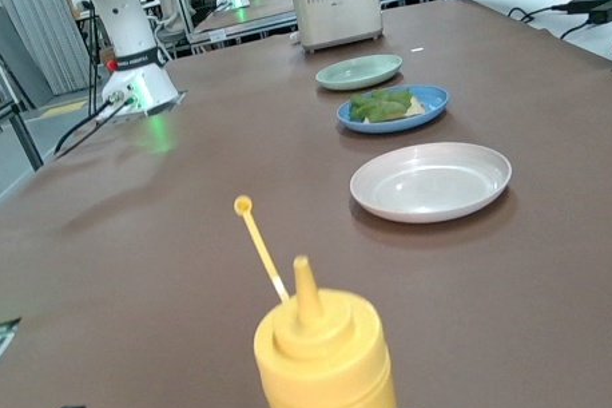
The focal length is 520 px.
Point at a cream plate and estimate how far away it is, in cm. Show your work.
Pixel: (437, 181)
Edge pixels: (350, 190), (511, 174)
Span in pixels = sqrt((511 - 350)^2 + (190 - 174)^2) = 162 px
True span: about 19.4 cm
Distance from the camera = focal length * true span / span in pixels = 520 * 19.4 / 162 = 62.3 cm
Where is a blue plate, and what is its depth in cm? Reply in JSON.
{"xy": [433, 96], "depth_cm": 92.6}
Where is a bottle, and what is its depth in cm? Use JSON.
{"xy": [321, 351], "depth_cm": 22.3}
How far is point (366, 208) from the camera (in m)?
0.63
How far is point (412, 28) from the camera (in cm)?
154.2
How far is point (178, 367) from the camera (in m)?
0.49
